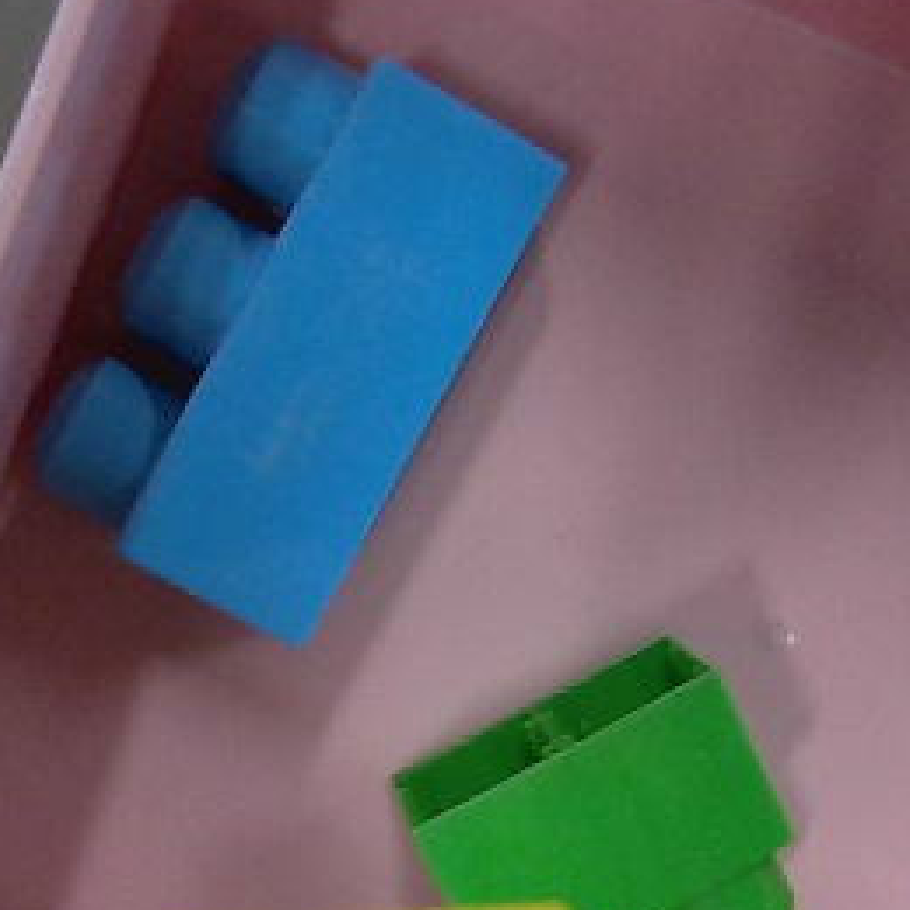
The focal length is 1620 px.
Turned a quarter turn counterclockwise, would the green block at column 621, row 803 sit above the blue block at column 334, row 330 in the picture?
Yes.
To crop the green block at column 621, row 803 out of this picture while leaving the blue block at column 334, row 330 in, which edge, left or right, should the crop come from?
Right.
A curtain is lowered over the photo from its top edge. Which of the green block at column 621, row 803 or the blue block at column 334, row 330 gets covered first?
The blue block.
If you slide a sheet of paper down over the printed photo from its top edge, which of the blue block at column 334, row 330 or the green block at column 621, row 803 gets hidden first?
The blue block.
